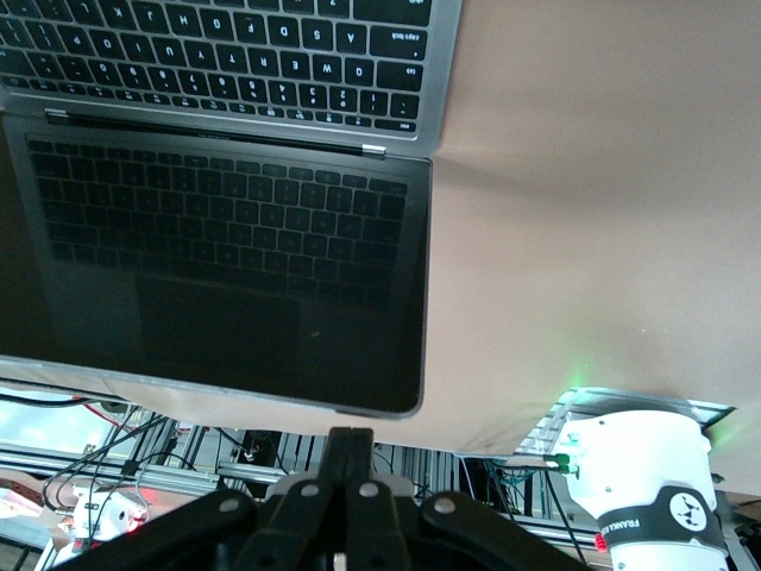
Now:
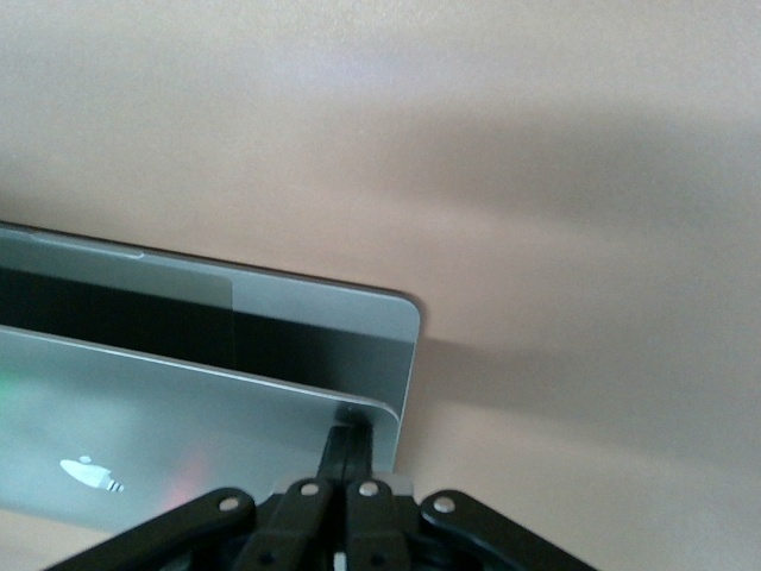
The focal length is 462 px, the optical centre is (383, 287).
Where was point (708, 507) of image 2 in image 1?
out of view
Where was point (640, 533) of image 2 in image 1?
[718, 36]
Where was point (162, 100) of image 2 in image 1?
out of view
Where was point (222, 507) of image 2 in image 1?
on the gripper
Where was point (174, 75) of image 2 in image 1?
out of view
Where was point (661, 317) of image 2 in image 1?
out of view
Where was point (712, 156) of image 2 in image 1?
out of view
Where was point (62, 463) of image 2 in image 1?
out of view
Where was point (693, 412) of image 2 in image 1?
out of view
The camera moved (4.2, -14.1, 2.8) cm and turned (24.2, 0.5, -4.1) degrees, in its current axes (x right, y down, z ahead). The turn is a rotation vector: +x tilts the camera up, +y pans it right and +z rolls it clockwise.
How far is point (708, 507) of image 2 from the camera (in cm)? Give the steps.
Match in image 1: out of view, so can't triangulate
Estimated depth ≈ 23.1 cm
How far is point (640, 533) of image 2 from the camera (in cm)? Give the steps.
Match in image 1: (718, 36)
Lens distortion: small
Without the rotation = (718, 36) rotated by (-24.2, -0.5, 4.1) degrees = (684, 273)
Shift in y = 273 − 533 = -260 px
Pixels from centre = 273 − 287 = -14 px
Depth = (focal length × move down − pixels from centre × move ahead) ÷ shift = (462 × (-14.1) − (-14) × 2.8) ÷ (-260) = (-6514.2 − (-39.2)) ÷ (-260) = -6475 ÷ (-260) = 24.9 cm
